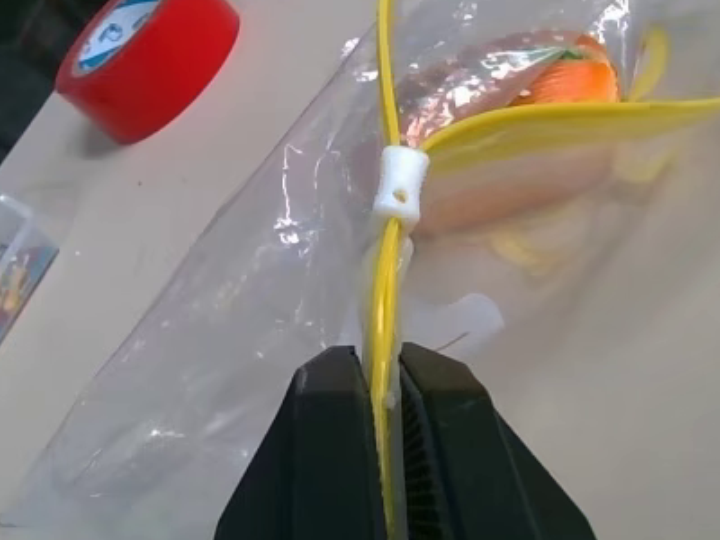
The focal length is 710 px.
Please tell me the depth of the spot at pixel [551, 297] as seen from the camera. Round it. The camera is 0.18 m from the spot at pixel [551, 297].
Compute the depth of the spot at pixel [53, 281] in camera coordinates. Round it. Estimated at 0.37 m.
From where this photo was taken, how far away is the spot at pixel [454, 261]? Round it. 0.20 m, roughly.
The spot at pixel [35, 274] — depth? Round it. The spot at pixel [35, 274] sits about 0.38 m away.
Is the spot at pixel [519, 71] at less than 0.28 m from the camera? yes
I want to know how far the spot at pixel [656, 80] is from the camera. Round it. 0.19 m, roughly.
How much distance separates the camera from the spot at pixel [665, 270]? Round it. It's roughly 0.16 m from the lens.
How far is the spot at pixel [53, 281] from the spot at pixel [551, 297]? Round it. Around 0.29 m.
